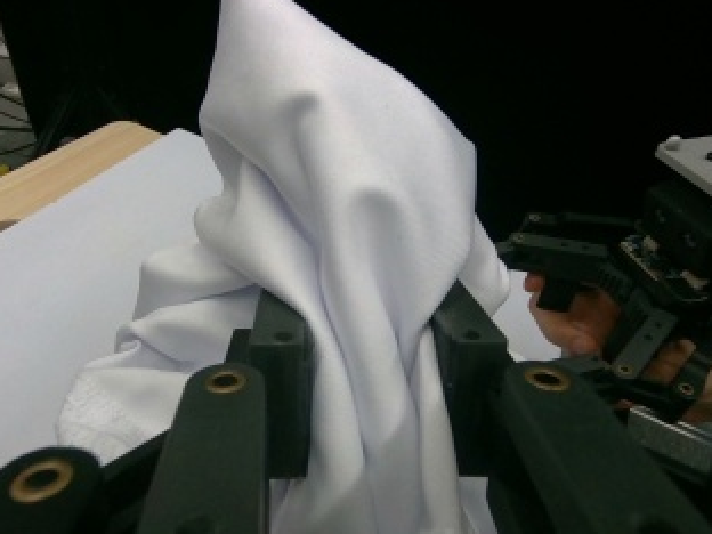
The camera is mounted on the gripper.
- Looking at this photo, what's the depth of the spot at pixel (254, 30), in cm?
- Roughly 9.2 cm from the viewpoint.
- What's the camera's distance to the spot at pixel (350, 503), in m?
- About 0.083 m.
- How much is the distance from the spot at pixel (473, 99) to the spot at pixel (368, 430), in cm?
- My estimate is 81.7 cm.
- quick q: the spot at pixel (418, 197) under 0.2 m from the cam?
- yes
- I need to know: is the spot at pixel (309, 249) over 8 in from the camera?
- no
